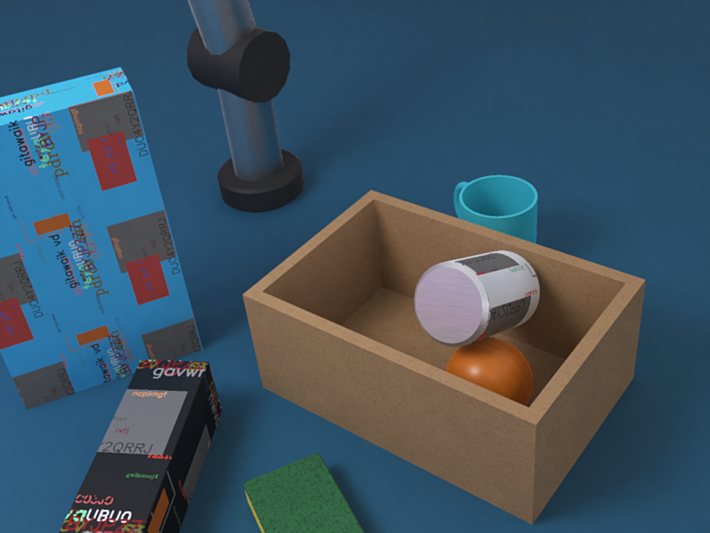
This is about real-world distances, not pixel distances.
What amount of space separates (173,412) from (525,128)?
691 mm

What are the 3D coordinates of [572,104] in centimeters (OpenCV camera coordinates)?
(31.3, -23.4, 130.1)

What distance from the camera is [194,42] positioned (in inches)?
42.07

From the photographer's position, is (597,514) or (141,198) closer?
(597,514)

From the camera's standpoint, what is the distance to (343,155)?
1.248 meters

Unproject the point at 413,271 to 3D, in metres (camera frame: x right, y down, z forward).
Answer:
(0.062, 0.005, 0.958)

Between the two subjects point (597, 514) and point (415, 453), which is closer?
point (597, 514)

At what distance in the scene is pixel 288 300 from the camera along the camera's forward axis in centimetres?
86.8

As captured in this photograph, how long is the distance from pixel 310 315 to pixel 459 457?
17.7 centimetres

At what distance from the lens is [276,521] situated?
2.432 feet

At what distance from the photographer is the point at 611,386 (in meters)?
0.809

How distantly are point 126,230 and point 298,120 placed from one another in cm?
54.7

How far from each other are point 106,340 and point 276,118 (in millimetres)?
557

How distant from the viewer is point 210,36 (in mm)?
1029

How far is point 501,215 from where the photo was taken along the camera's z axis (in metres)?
1.029

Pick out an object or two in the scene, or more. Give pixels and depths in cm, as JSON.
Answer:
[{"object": "can", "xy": [475, 297], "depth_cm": 75.9}]

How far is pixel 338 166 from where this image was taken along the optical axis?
1.225m

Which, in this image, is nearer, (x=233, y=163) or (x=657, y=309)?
(x=657, y=309)
